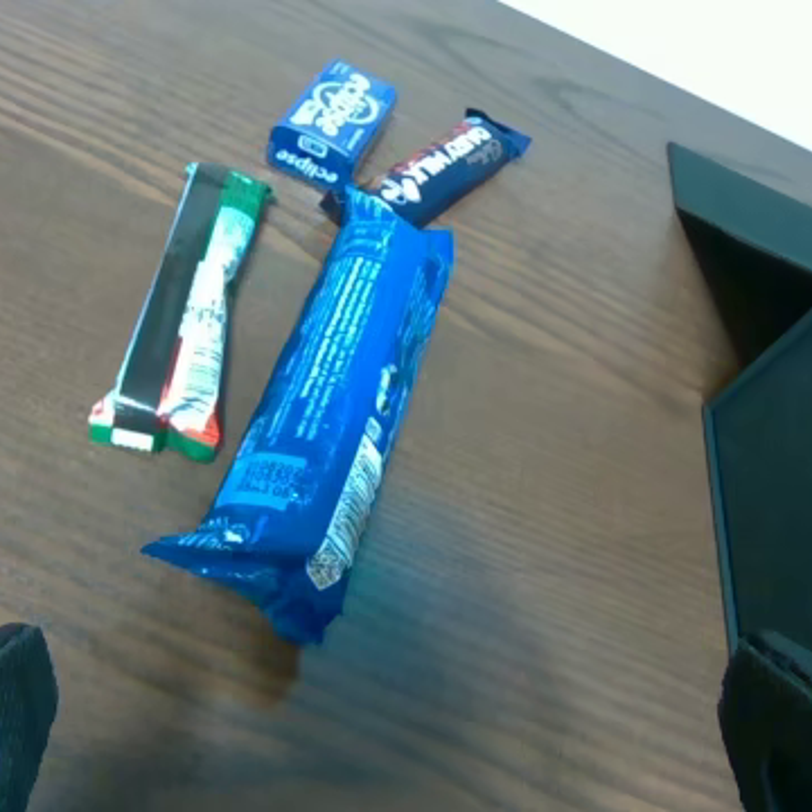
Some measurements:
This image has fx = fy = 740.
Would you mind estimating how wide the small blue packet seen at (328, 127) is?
Somewhere near 3.9 centimeters.
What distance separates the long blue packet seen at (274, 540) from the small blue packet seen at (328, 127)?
It's about 21.4 centimeters.
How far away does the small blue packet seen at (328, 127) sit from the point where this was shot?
About 32.9 centimeters.
